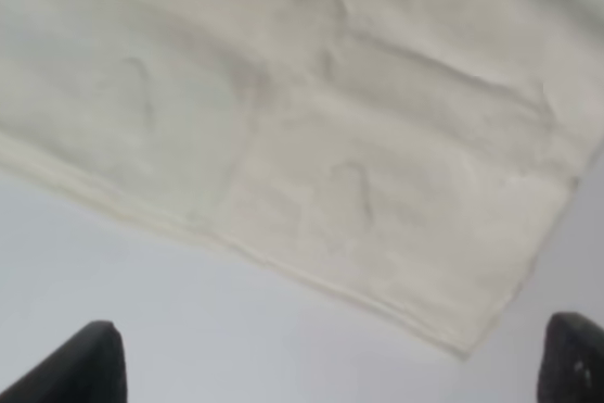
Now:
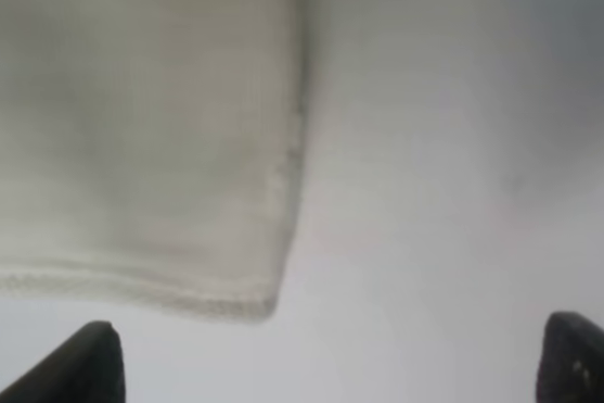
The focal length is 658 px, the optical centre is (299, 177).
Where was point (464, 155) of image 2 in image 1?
[600, 289]
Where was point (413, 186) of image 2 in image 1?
[567, 297]
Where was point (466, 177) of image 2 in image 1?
[596, 302]
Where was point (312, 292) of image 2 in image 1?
[481, 340]
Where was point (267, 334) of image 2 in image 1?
[441, 358]
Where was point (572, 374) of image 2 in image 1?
on the gripper
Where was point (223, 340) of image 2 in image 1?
[412, 354]
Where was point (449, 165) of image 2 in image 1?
[590, 292]
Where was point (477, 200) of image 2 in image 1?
[596, 316]
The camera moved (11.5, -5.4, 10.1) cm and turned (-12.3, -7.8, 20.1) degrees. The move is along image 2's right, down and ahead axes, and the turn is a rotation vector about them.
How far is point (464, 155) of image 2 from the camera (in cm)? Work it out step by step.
Same point in image 1: (600, 289)
Lens distortion: small
With the camera's turn undone = (600, 289) rotated by (12.3, 7.8, -20.1) degrees = (713, 17)
Shift in x = 713 − 464 = 249 px
Pixels from centre = 713 − 299 = 414 px
Depth = (focal length × move right − pixels from centre × move ahead) / shift = (658 × 11.5 − 414 × 10.1) / 249 = (7567 − 4181.4) / 249 = 3385.6 / 249 = 13.6 cm
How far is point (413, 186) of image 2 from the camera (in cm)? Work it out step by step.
Same point in image 1: (567, 297)
Lens distortion: small
With the camera's turn undone = (567, 297) rotated by (12.3, 7.8, -20.1) degrees = (679, 38)
Shift in x = 679 − 413 = 266 px
Pixels from centre = 679 − 299 = 380 px
Depth = (focal length × move right − pixels from centre × move ahead) / shift = (658 × 11.5 − 380 × 10.1) / 266 = (7567 − 3838) / 266 = 3729 / 266 = 14.0 cm
